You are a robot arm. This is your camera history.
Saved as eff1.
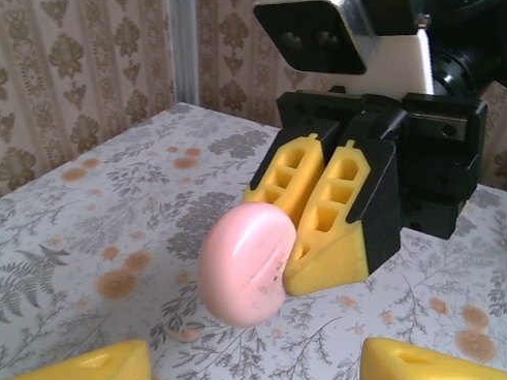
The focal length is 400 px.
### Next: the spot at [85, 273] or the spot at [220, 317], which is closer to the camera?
the spot at [220, 317]

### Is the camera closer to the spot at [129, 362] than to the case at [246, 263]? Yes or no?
yes

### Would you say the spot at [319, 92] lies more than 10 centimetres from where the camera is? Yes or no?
yes

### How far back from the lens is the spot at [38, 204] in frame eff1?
roughly 58.5 centimetres

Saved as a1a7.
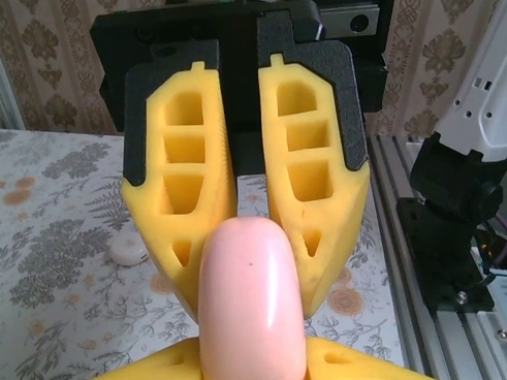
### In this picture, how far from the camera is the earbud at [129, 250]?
roughly 48.2 centimetres

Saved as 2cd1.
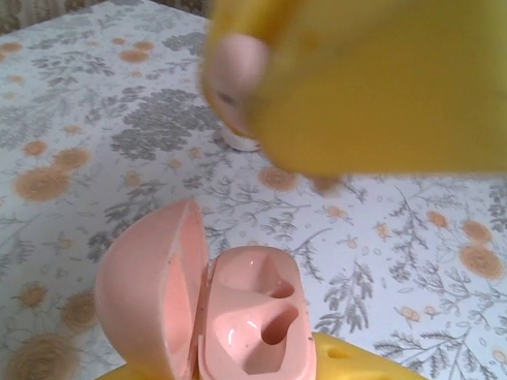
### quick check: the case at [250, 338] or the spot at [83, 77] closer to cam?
the case at [250, 338]

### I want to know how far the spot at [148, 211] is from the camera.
roughly 34.9 centimetres

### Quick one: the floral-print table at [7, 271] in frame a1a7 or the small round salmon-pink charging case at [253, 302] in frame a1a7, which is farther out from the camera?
the floral-print table

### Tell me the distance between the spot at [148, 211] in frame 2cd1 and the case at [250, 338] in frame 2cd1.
roughly 28.9 centimetres

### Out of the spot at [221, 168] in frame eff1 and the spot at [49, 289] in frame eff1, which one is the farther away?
the spot at [221, 168] in frame eff1

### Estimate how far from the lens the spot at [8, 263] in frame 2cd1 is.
roughly 28.7 centimetres

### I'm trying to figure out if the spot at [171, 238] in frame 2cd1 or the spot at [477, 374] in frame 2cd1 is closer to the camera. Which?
the spot at [171, 238] in frame 2cd1

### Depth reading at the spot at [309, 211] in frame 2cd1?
roughly 38.0 centimetres

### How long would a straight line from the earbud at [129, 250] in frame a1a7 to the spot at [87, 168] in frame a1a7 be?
roughly 25.0 centimetres

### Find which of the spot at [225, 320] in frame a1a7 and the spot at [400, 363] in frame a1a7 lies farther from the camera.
the spot at [400, 363] in frame a1a7

